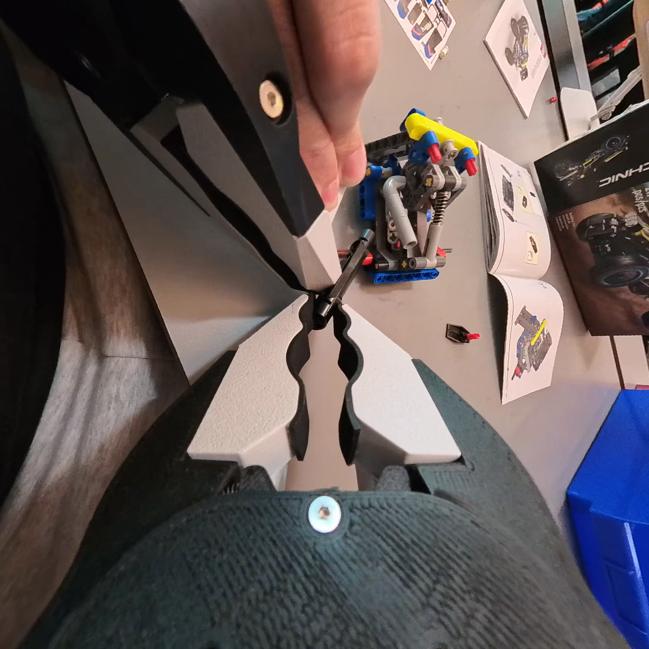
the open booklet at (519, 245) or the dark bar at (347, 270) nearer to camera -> The dark bar.
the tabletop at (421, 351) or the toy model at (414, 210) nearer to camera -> The toy model.
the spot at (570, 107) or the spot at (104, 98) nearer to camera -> The spot at (104, 98).
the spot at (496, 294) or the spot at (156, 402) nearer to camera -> The spot at (156, 402).
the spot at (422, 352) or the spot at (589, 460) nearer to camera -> The spot at (422, 352).
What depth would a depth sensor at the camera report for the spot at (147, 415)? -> 15.7cm.
